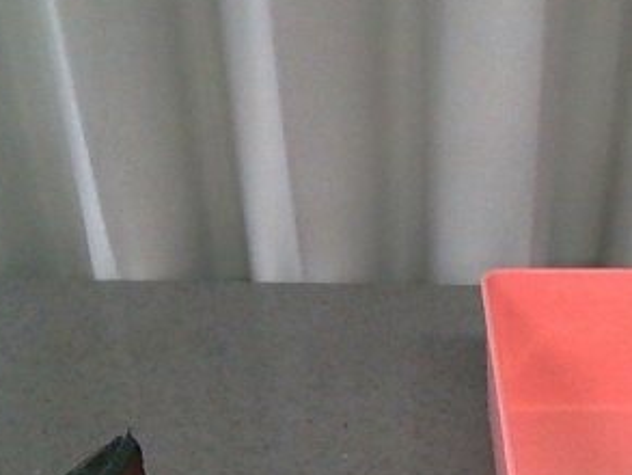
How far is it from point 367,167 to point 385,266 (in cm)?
9.5

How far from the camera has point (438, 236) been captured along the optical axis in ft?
2.326

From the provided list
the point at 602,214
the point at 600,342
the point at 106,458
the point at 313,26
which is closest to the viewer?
the point at 106,458

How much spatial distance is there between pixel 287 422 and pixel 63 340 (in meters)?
0.211

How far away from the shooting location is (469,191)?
2.218 feet

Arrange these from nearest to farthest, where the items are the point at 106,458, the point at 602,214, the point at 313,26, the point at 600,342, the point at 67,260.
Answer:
the point at 106,458 → the point at 600,342 → the point at 313,26 → the point at 602,214 → the point at 67,260

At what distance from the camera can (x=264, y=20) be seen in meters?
0.619

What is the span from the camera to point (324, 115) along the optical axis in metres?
0.663

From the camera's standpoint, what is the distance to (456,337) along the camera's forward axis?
25.03 inches

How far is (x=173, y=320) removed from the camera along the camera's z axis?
2.265 ft

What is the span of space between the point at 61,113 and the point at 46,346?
0.177 metres

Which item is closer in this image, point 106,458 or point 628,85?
point 106,458

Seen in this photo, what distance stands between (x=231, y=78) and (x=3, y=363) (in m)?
0.269

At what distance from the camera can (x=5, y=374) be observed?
0.640m

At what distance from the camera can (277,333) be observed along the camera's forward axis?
662 millimetres

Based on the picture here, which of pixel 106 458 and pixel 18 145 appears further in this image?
pixel 18 145

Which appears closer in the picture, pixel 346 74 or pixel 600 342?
pixel 600 342

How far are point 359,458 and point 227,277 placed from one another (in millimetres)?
283

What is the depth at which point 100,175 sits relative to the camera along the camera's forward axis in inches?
27.36

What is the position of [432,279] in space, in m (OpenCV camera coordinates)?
(0.101, 0.036, 0.732)

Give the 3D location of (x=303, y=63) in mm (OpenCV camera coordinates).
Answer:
(-8, -127, 639)

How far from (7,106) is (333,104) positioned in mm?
262

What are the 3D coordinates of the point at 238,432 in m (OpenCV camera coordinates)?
(-0.049, 0.126, 0.559)
